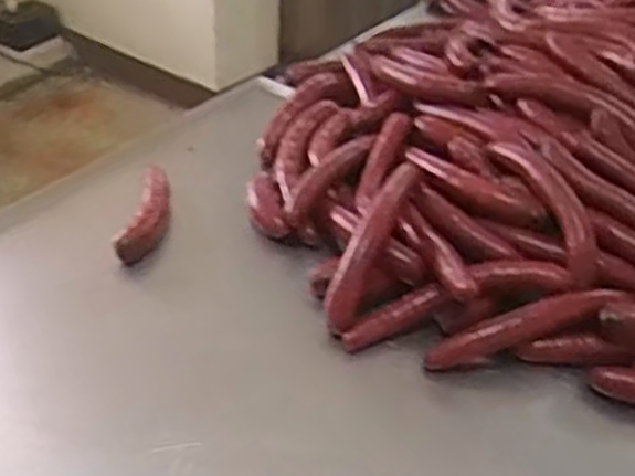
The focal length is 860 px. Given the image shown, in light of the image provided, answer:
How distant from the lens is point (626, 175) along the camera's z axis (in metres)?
1.205

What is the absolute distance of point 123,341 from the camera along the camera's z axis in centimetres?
109.7

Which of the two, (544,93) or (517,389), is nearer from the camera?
(517,389)

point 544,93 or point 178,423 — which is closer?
point 178,423

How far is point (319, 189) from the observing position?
4.094 feet

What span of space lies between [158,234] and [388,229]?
33.7cm

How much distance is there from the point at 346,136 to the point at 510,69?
0.951 feet

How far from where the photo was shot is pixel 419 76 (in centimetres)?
142.0

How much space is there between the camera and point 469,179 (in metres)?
1.213

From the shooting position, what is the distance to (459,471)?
930 millimetres

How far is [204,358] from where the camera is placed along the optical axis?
3.518 ft

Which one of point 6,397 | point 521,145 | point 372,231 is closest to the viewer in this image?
point 6,397

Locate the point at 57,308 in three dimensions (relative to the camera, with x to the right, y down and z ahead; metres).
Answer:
(-0.345, 0.095, 1.138)

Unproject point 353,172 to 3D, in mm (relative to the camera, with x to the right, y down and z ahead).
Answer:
(55, -95, 1305)

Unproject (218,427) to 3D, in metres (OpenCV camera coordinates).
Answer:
(-0.117, 0.224, 0.996)

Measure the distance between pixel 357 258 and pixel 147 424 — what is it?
1.078ft

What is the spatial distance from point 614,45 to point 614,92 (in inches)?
4.78

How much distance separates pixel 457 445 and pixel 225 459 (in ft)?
0.869

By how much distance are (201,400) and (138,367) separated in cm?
9.7

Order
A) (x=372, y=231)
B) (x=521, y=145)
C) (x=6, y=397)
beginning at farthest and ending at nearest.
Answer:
1. (x=521, y=145)
2. (x=372, y=231)
3. (x=6, y=397)

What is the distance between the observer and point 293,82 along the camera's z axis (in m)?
1.615

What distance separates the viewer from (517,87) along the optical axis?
1.403m
